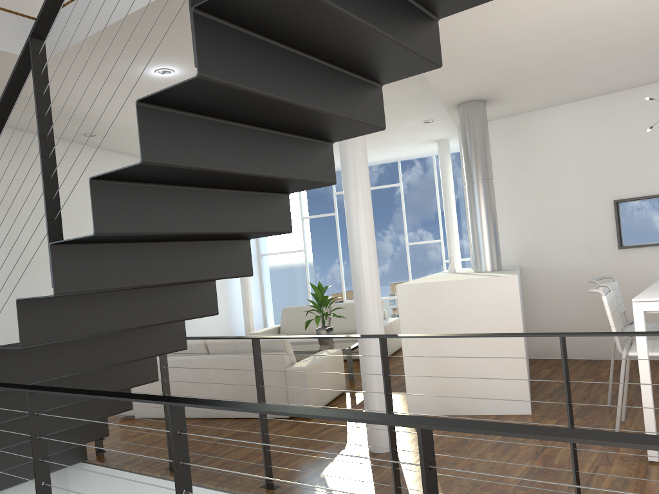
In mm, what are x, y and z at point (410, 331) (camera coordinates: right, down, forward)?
(522, 446, 3655)

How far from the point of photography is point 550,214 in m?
5.02

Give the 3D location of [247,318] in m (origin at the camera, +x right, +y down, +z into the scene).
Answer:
(-1.12, 0.77, 7.81)

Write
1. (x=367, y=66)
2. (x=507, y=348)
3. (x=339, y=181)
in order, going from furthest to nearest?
(x=339, y=181) → (x=507, y=348) → (x=367, y=66)

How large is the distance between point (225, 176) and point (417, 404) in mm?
2345

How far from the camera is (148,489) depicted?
10.0 ft

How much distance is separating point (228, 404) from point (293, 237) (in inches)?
293

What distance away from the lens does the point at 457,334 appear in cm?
210

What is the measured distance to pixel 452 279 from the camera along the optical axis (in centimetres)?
369

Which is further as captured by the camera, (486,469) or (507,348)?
(507,348)

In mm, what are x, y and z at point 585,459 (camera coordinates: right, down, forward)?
(1184, 915, 2640)

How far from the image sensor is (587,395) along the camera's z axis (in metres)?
3.72

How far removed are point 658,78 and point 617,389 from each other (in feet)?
7.92

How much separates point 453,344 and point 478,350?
6.1 inches

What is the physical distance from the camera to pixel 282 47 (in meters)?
1.66

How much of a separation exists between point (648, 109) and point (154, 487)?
4494 millimetres

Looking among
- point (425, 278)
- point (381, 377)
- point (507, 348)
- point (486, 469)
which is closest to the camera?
point (486, 469)

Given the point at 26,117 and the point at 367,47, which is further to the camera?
the point at 26,117

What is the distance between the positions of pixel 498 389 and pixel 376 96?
2.15 meters

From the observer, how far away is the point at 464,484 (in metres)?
2.50

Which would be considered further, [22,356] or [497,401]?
[497,401]

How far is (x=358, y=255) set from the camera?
3.02 meters

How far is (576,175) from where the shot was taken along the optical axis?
488 cm
